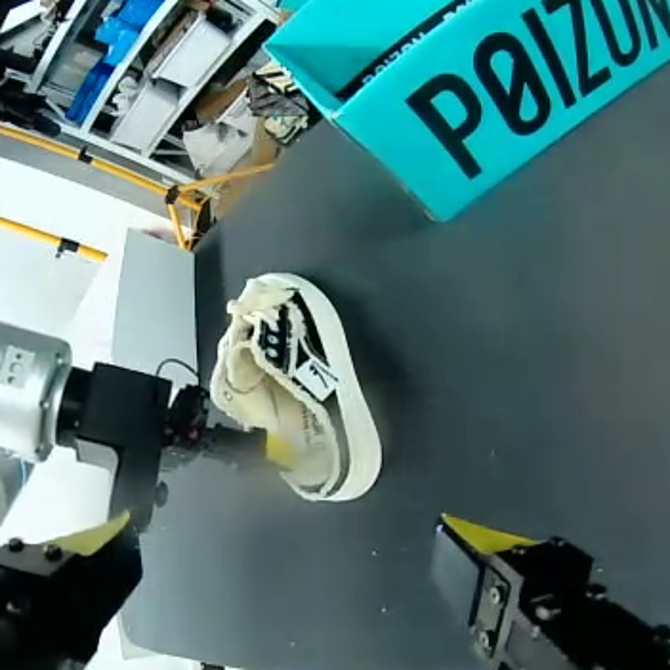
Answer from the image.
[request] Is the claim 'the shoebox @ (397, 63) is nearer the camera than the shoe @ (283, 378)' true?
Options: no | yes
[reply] yes
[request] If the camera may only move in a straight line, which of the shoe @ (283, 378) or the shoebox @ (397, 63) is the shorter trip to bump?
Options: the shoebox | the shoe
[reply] the shoebox
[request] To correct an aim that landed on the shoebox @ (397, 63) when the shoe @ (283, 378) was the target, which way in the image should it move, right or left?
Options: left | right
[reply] left
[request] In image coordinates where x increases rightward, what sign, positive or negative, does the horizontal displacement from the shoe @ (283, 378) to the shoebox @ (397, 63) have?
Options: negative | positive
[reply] positive
